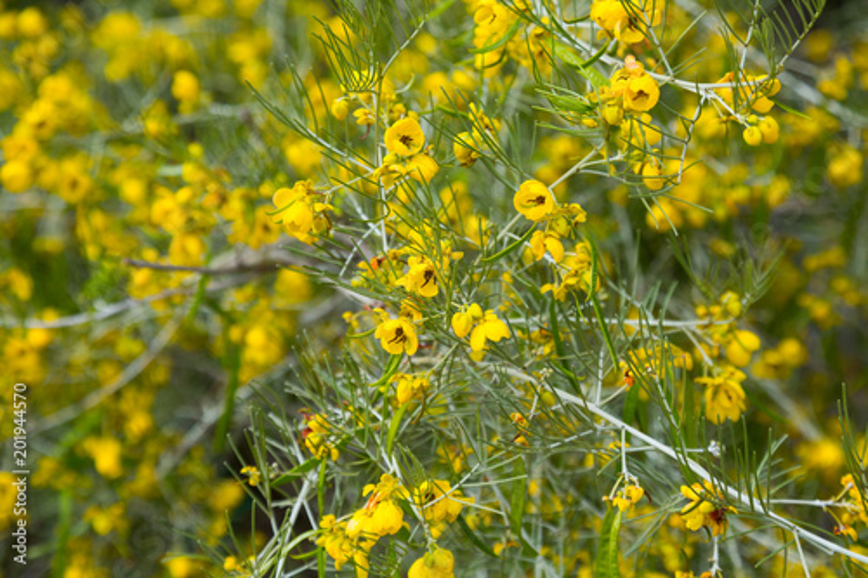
Quick one: depth of the small yellow bloom near <724, 394>? -> 31.2 centimetres.
Quick one: depth of the yellow flower cluster near <302, 212>? -> 27.4 centimetres.
Quick one: depth of pixel <400, 328>? -> 27.6 centimetres.
